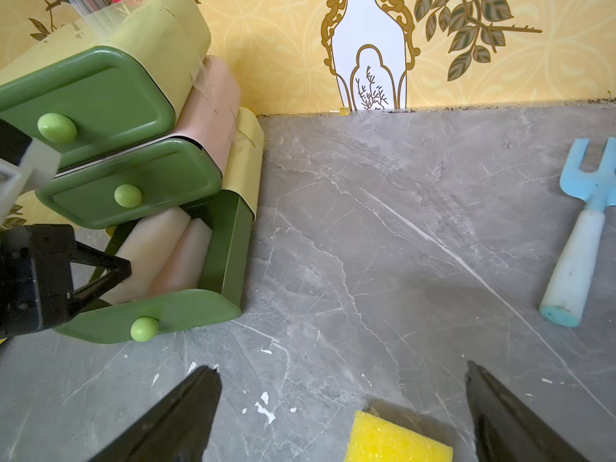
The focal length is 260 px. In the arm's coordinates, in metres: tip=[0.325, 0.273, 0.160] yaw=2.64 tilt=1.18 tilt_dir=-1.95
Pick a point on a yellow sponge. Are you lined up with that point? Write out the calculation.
Yellow sponge: at (397, 440)
Going straight down, the gripper lands at: (384, 425)
Gap right in the picture: about 0.008 m
Gap up in the picture: about -0.008 m
Picture right, in the arm's axes = (cos(yaw), sin(yaw)) = (cos(2.64), sin(2.64)) = (-0.877, 0.481)
Picture up, in the arm's axes = (-sin(yaw), cos(yaw)) = (-0.481, -0.877)
Move = gap right * picture right + gap up * picture up = 0.008 * (-0.877, 0.481) + (-0.008) * (-0.481, -0.877) = (-0.003, 0.011) m
Target = tip + move = (0.325, 0.273) + (-0.003, 0.011) = (0.322, 0.284) m
Distance to move = sqrt((-0.003)^2 + 0.011^2) = 0.011 m
Lined up (within 0.02 m)? 0.011 < 0.02, so yes
